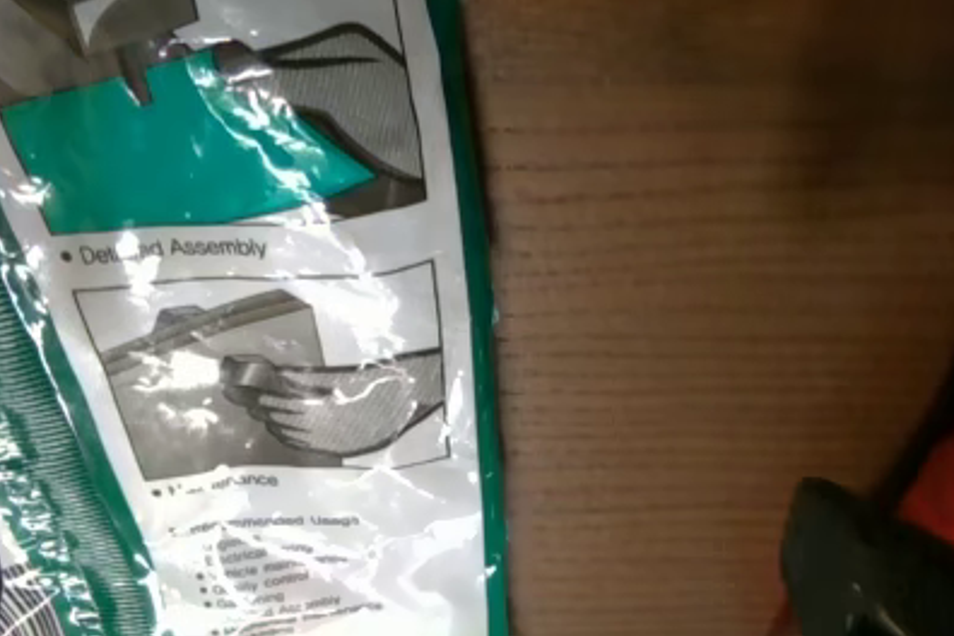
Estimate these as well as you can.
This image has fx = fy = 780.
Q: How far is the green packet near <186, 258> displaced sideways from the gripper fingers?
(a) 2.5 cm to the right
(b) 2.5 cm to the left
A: (b)
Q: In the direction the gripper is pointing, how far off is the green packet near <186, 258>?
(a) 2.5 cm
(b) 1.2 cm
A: (a)
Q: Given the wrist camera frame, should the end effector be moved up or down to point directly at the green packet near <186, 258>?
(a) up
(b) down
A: (a)
